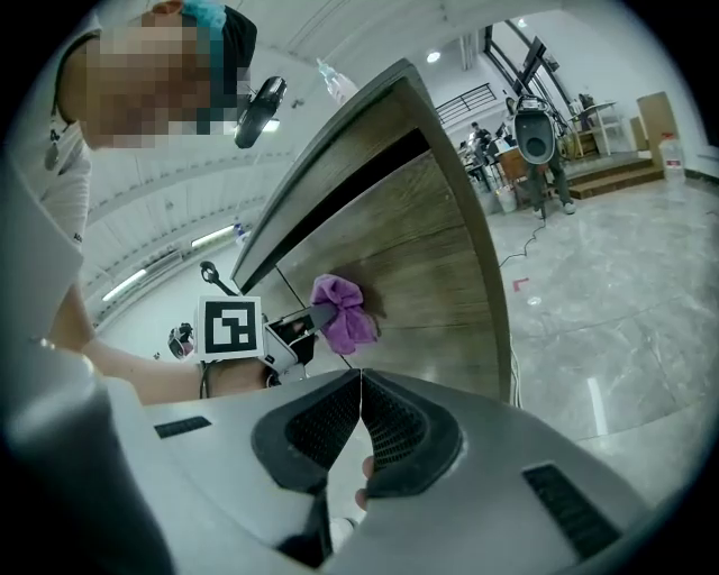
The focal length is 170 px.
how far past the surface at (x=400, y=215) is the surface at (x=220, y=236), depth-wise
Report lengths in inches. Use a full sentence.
How much farther the surface at (x=220, y=236) is than the surface at (x=400, y=215) from the camera: 143.0 inches.
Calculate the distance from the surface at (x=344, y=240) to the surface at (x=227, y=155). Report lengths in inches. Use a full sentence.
The Euclidean distance from the surface at (x=344, y=240) to the surface at (x=227, y=155) measures 132.0 inches.
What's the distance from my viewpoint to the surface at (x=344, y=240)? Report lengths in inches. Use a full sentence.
The depth at the surface at (x=344, y=240) is 9.2 inches.
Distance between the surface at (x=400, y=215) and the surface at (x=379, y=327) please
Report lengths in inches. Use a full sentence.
Taking depth into account, the surface at (x=400, y=215) and the surface at (x=379, y=327) are 7.7 inches apart.
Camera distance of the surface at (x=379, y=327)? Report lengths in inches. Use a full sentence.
The surface at (x=379, y=327) appears at a camera distance of 11.7 inches.
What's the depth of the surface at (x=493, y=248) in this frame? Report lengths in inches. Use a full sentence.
The range from the camera to the surface at (x=493, y=248) is 5.6 inches.
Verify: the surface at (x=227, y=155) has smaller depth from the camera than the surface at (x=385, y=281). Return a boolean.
false
